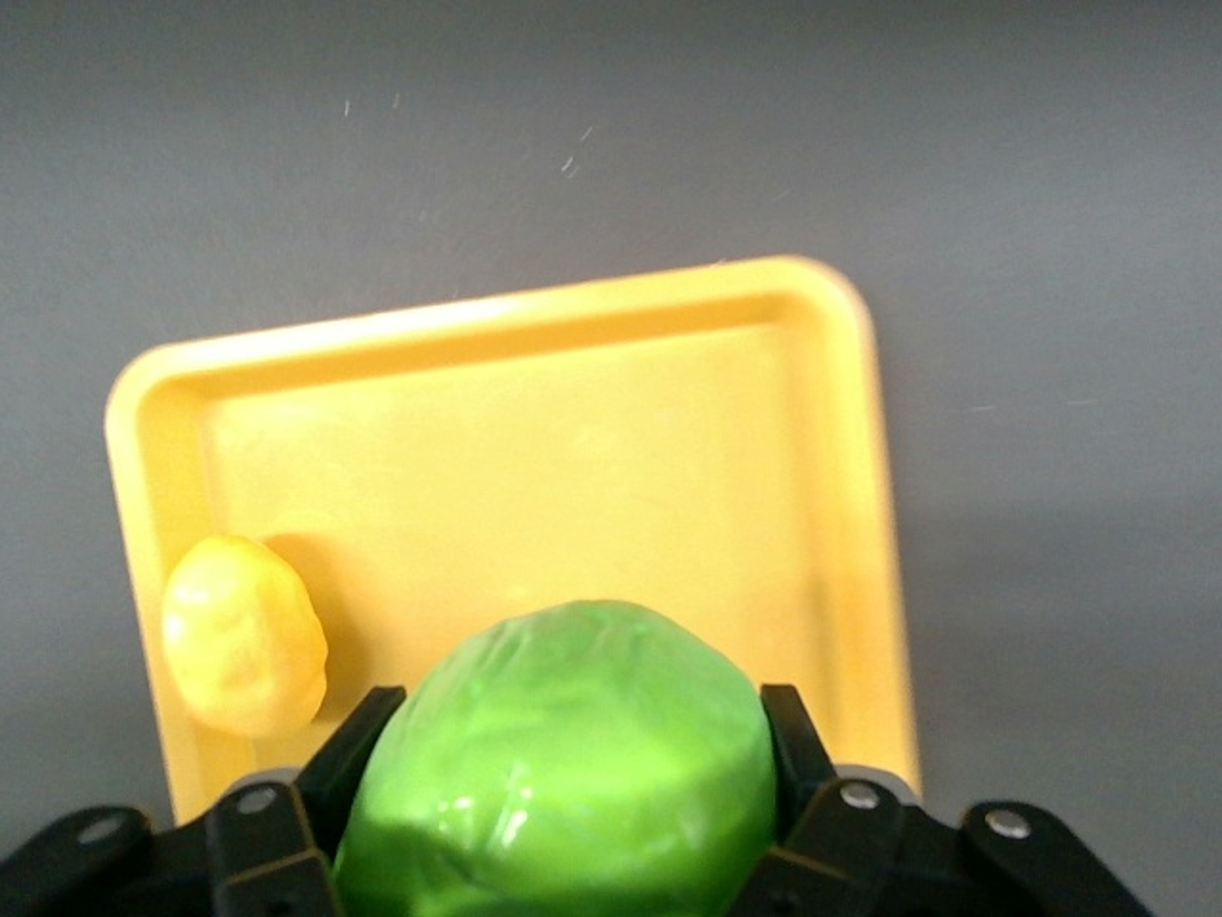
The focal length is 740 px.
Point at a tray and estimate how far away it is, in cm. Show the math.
Pixel: (659, 440)
Endpoints: (137, 595), (891, 516)
Apparent size = √((891 - 137)² + (595 - 516)²) = 758 px
Actual size ≈ 32.4 cm
Depth = focal length · actual size / apparent size = 740 · 32.4 / 758 = 31.6 cm
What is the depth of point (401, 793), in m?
0.116
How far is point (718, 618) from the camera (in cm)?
33.8
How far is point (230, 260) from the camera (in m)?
0.338
